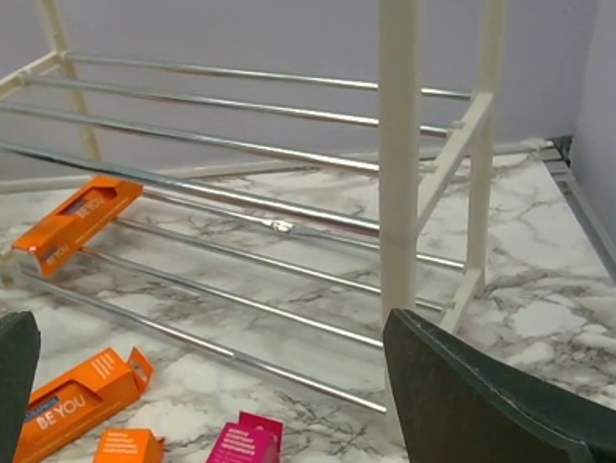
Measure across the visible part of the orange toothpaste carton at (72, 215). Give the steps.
Actual size ≈ 4.7 cm
Edges: (61, 204), (91, 236)
Apparent size = √((91 - 61)² + (236 - 204)²) = 44 px
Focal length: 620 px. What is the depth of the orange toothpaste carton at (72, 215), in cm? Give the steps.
Distance from the camera = focal length · actual size / apparent size = 620 · 4.7 / 44 = 66.2 cm
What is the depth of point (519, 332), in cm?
51.3
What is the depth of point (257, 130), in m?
0.794
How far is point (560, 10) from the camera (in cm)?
66.5
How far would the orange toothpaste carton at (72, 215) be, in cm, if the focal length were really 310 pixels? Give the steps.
Distance from the camera = focal length · actual size / apparent size = 310 · 4.7 / 44 = 33.1 cm
